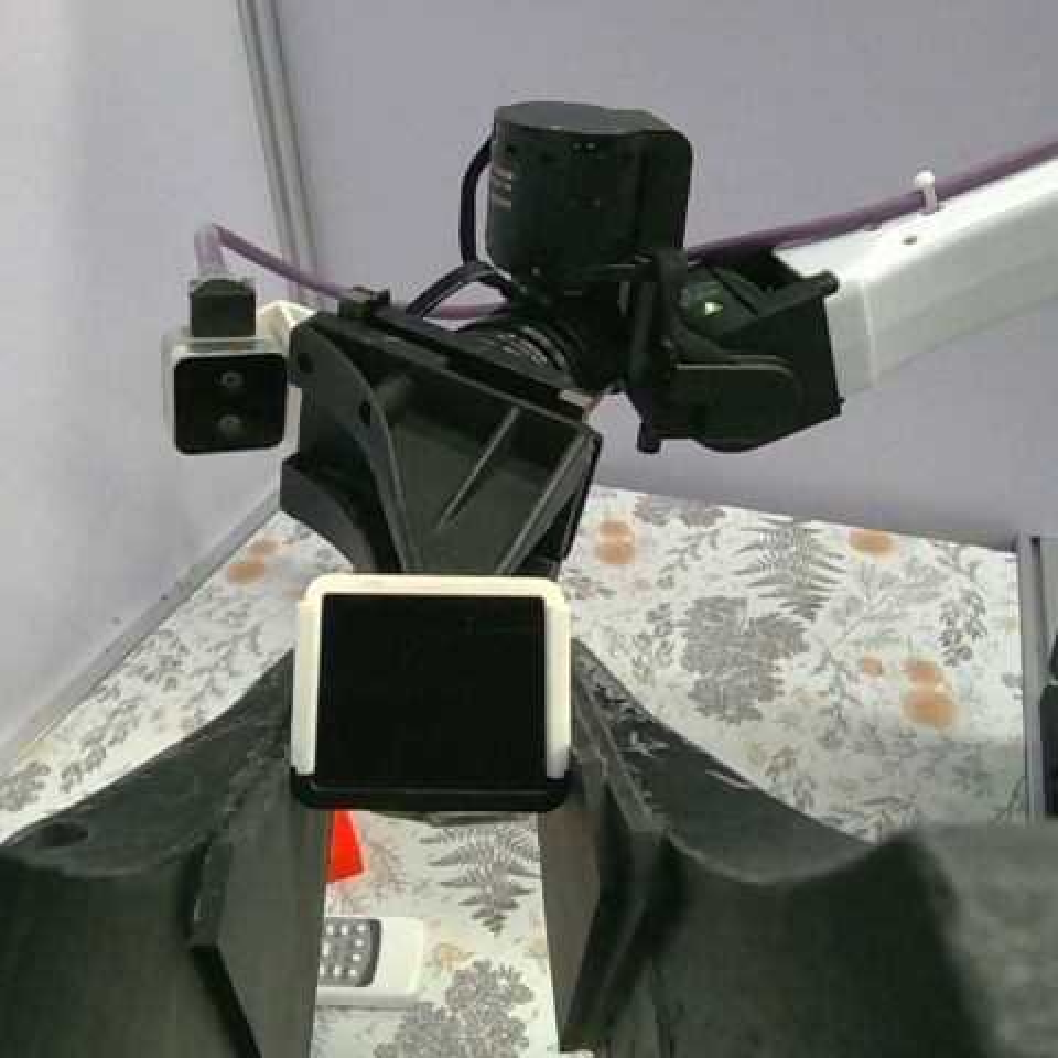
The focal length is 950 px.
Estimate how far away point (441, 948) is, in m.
0.580
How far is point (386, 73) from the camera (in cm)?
88.2
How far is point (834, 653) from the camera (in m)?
0.771
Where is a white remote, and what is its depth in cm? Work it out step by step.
Position in the image: (364, 970)
Opposite edges: (371, 918), (371, 1006)
Size in the image = 1006 − 918 = 88 px
True size ≈ 5.0 cm
Depth = focal length × true size / size in the image = 950 × 5.0 / 88 = 54.0 cm
